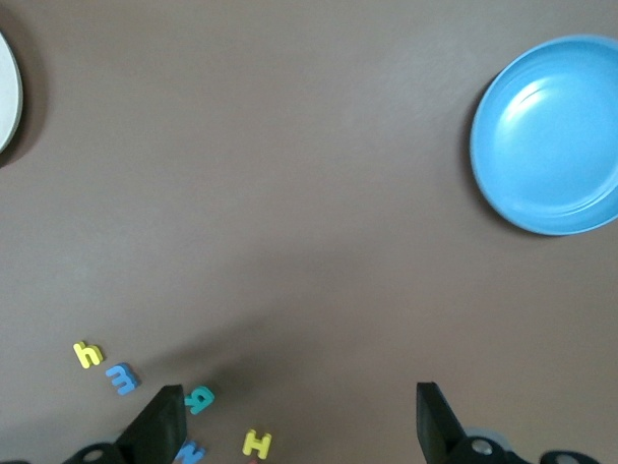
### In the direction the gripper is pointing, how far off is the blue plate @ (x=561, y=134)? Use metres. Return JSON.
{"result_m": 0.271}

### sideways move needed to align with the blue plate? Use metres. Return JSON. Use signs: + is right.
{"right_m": 0.265}

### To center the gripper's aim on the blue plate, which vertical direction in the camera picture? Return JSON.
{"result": "up"}

